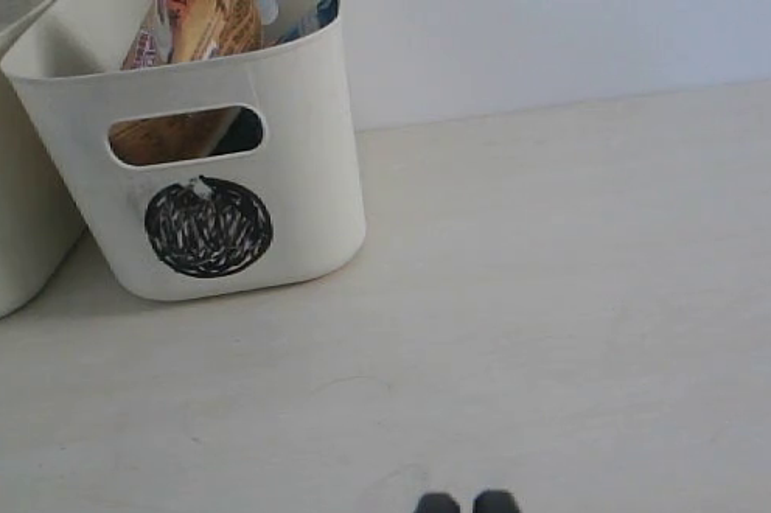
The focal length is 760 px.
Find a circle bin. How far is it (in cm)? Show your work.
Position in the image: (314, 188)
Edges: (51, 159), (351, 123)
Size in pixels = sqrt((351 - 51)**2 + (159 - 123)**2) = 302 px
True size ~ 15.8 cm
Distance from the camera = focal length * true size / size in pixels = 760 * 15.8 / 302 = 39.8 cm
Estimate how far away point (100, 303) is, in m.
0.48
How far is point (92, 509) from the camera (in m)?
0.35
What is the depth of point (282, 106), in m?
0.40
